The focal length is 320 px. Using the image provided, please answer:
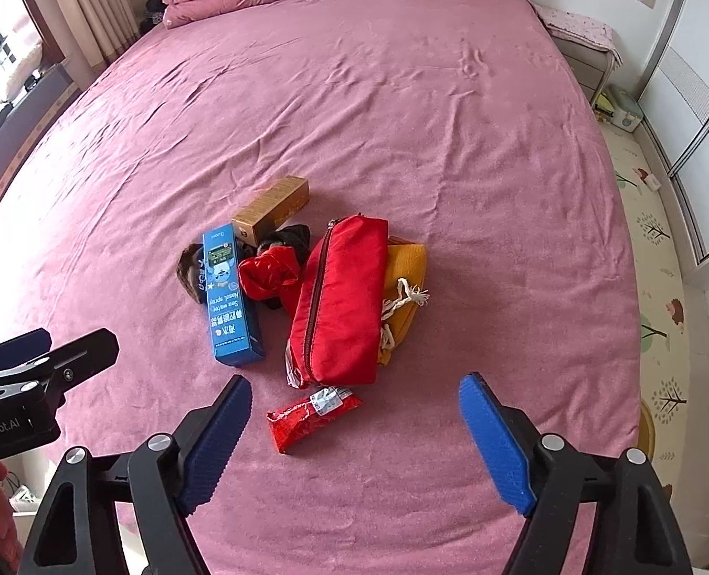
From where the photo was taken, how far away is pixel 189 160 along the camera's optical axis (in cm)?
52.0

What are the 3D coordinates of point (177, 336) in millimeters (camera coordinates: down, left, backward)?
(65, 239, -384)

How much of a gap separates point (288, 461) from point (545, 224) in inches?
18.49

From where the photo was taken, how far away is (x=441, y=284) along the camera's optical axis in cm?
38.7

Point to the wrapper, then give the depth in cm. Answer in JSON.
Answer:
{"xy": [313, 415], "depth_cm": 31.2}

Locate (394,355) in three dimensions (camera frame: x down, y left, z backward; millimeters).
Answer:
(76, -45, -355)

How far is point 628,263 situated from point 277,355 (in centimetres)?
55.8

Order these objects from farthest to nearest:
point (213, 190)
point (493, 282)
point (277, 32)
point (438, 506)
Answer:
point (277, 32) → point (213, 190) → point (493, 282) → point (438, 506)

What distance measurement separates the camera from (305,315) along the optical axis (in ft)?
1.086

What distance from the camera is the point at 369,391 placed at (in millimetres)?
340

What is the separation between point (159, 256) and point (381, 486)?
0.445 metres

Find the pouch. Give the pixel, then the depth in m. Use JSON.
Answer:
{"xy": [341, 302], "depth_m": 0.316}

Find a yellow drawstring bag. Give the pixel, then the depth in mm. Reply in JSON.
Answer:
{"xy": [403, 282], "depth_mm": 316}

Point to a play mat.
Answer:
(656, 266)

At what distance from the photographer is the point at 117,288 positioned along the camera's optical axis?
42.1 cm

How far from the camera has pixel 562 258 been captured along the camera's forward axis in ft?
1.284

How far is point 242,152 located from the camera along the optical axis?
1.667 ft

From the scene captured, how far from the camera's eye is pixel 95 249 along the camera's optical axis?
458 mm

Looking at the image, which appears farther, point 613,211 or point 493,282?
point 613,211

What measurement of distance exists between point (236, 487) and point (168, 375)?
17.0 cm

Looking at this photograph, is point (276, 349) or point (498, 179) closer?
point (276, 349)
